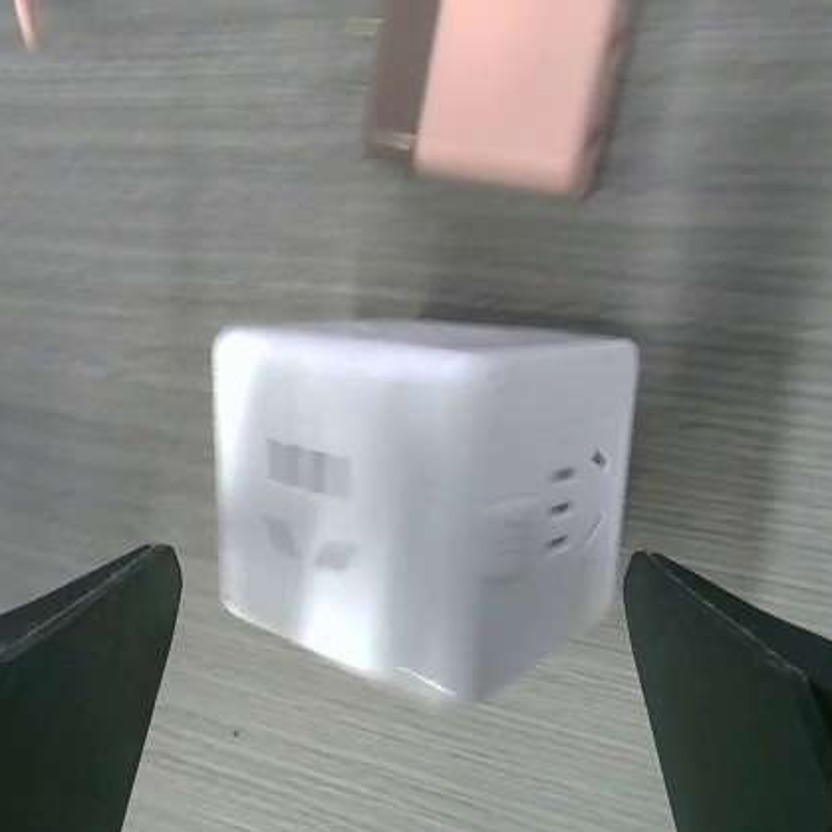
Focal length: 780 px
Operator: how far is the hand from the white socket cube at (419, 507) at the finger tips
Robot: 0.030 meters
